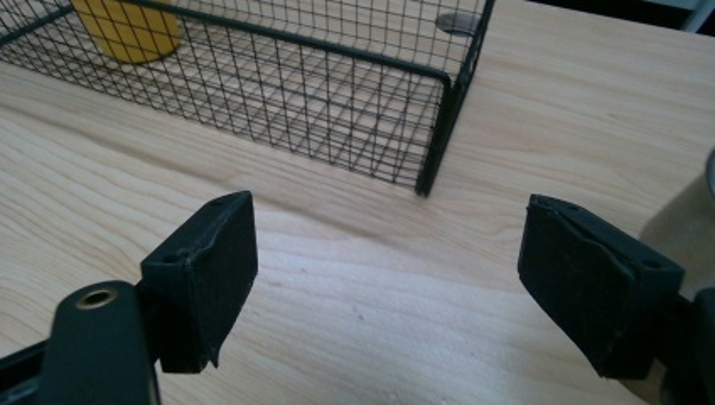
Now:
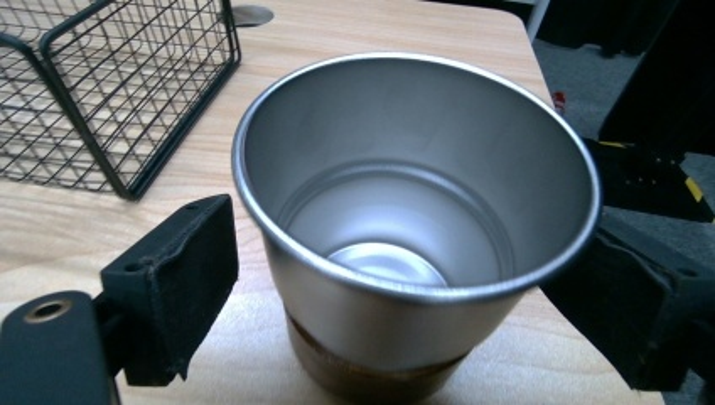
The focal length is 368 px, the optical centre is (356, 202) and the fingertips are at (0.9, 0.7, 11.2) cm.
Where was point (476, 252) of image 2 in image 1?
out of view
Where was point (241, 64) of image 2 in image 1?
[475, 77]
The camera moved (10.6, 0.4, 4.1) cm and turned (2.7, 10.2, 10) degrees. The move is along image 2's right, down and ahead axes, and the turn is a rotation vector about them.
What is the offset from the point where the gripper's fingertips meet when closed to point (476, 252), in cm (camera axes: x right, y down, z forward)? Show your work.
Match in image 1: out of view, so can't triangulate
Depth by eye ≈ 12.3 cm
Right of the camera = (x − centre x) × depth ÷ focal length = (476 − 356) × 12.3 ÷ 368 = 4.0 cm
Down from the camera = (y − centre y) × depth ÷ focal length = (252 − 202) × 12.3 ÷ 368 = 1.7 cm
Offset = (right, down, depth) − fingertips = (4.0, 1.7, 12.3) − (0.9, 0.7, 11.2) = (3.1, 1.0, 1.1) cm
Would the fingertips close on that exact spot? maybe
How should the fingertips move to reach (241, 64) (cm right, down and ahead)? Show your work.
Match in image 1: (475, 77)
Lens distortion: small
Without the rotation = (475, 77) rotated by (-2.7, -10.2, -10) degrees = (384, 88)
Shift in x = 384 − 241 = 143 px
Pixels from centre = 384 − 356 = 28 px
Depth = (focal length × move right − pixels from centre × move ahead) ÷ shift = (368 × 10.6 − 28 × 4.1) ÷ 143 = (3900.8 − 114.8) ÷ 143 = 3786 ÷ 143 = 26.5 cm
Right of the camera = (x − centre x) × depth ÷ focal length = (241 − 356) × 26.5 ÷ 368 = -8.3 cm
Down from the camera = (y − centre y) × depth ÷ focal length = (64 − 202) × 26.5 ÷ 368 = -9.9 cm
Offset = (right, down, depth) − fingertips = (-8.3, -9.9, 26.5) − (0.9, 0.7, 11.2) = (-9.2, -10.6, 15.3) cm
Would the fingertips close on that exact spot? no
